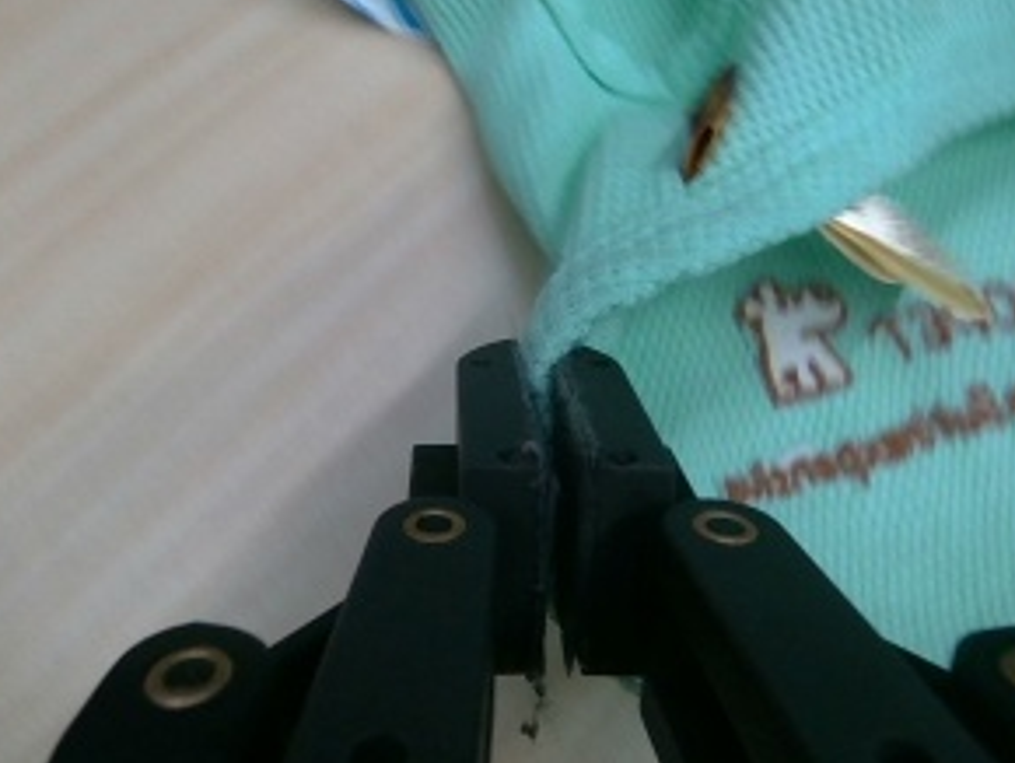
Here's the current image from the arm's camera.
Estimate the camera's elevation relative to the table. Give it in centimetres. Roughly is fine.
13
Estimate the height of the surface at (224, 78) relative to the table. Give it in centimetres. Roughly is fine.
0
